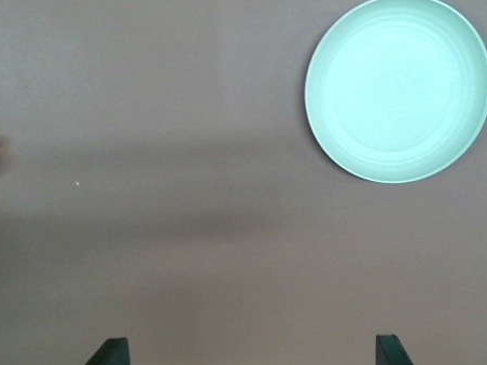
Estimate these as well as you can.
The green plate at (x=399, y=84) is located 17 inches from the end effector's fingertips.
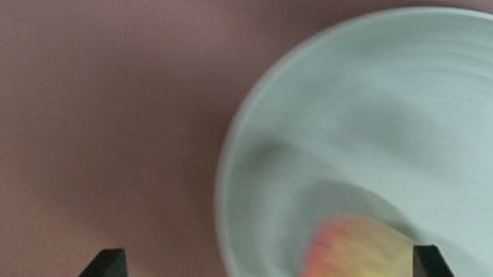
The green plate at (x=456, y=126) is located 5 inches from the end effector's fingertips.
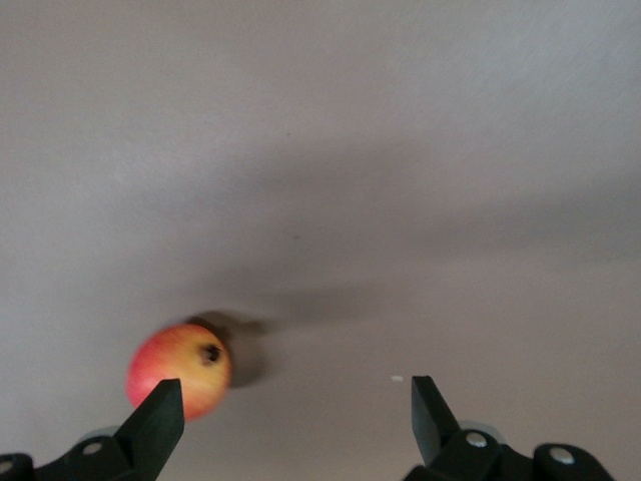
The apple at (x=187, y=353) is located 6 inches from the end effector's fingertips.
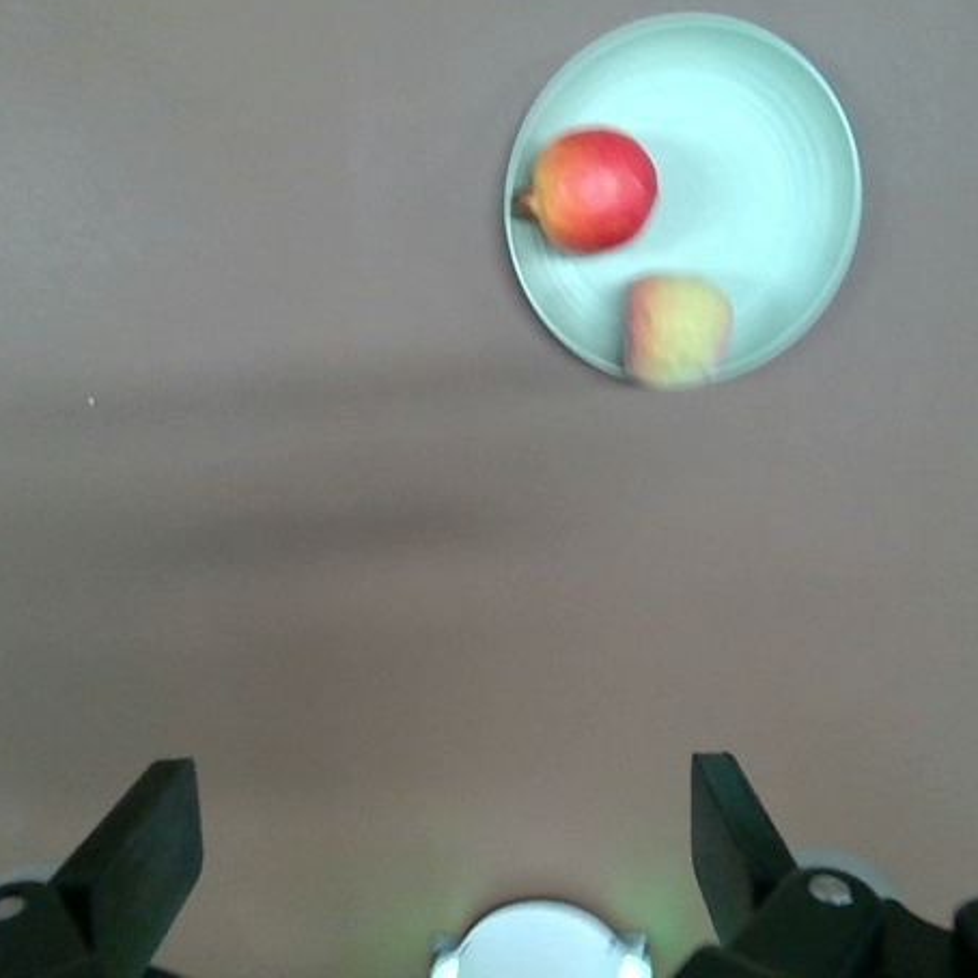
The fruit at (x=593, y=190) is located 15 inches from the end effector's fingertips.
